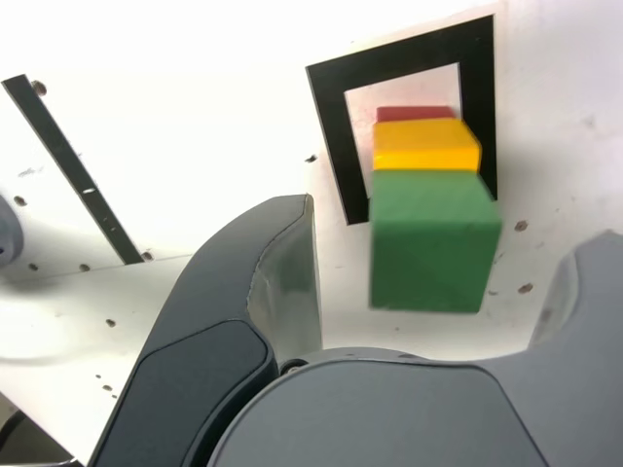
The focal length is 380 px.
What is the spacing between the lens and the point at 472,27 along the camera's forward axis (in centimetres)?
19.0

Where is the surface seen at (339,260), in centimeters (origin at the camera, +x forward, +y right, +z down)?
(28.3, 2.3, 1.9)

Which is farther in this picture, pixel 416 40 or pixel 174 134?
pixel 174 134

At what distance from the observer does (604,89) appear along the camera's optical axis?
19.7cm

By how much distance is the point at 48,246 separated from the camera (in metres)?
0.314

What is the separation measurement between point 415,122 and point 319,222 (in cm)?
9.9

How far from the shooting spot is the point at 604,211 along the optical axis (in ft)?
0.770

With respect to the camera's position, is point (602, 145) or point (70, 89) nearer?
point (602, 145)

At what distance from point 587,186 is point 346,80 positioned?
15.9 centimetres

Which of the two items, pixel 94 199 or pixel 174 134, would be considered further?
pixel 94 199

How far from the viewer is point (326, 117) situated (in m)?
0.225

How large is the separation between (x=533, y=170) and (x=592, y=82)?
52 millimetres

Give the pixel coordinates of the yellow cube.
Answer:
[427,143]

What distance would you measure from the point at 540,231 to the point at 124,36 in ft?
0.926

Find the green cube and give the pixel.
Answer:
(433, 238)

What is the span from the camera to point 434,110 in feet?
0.701

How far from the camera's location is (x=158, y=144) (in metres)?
0.249

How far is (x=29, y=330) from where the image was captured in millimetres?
383

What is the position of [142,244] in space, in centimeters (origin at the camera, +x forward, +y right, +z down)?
(29.9, -13.1, 0.8)
